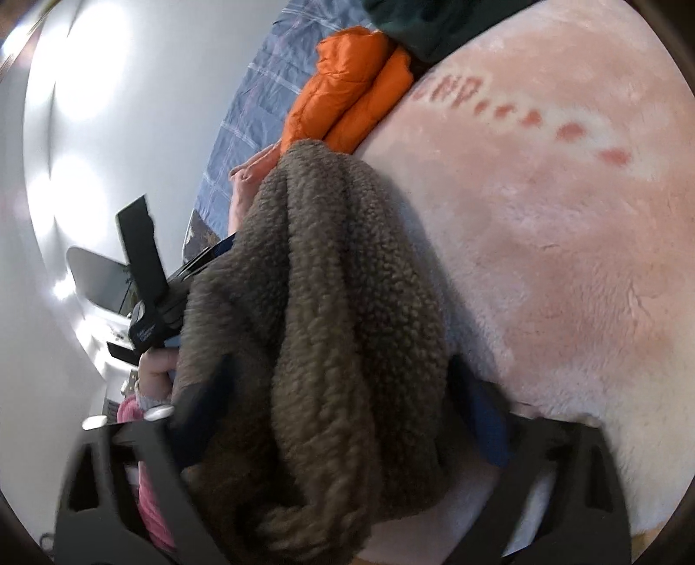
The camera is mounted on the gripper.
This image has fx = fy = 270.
Operator: Which of these is closer to the viewer: point (468, 467) or point (230, 136)?
a. point (230, 136) b. point (468, 467)
Robot: b
Operator: For this image, is the camera closer to point (263, 248) or not, when compared with point (344, 55)?
a. Yes b. No
Robot: a
Operator: Estimate how far from the lens point (407, 404) is.
a. 9 cm b. 2 cm c. 4 cm d. 19 cm
Robot: a
Operator: Where along the depth axis is point (544, 354), counting from the camera?
a. 16 cm b. 7 cm
Robot: b
Operator: Can you tell how far point (237, 84) is from the camera?
a. 305 cm b. 140 cm c. 206 cm d. 95 cm
Robot: d
